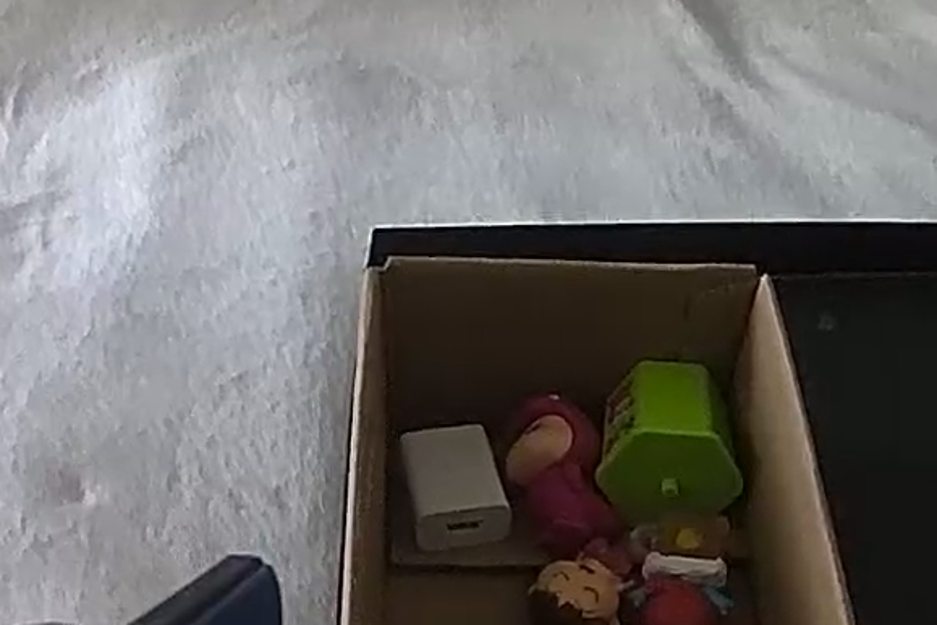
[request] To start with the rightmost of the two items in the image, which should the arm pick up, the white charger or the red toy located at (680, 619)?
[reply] The red toy
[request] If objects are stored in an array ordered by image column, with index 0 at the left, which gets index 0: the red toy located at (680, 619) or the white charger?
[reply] The white charger
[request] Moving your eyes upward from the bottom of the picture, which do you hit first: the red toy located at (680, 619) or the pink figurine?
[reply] The red toy
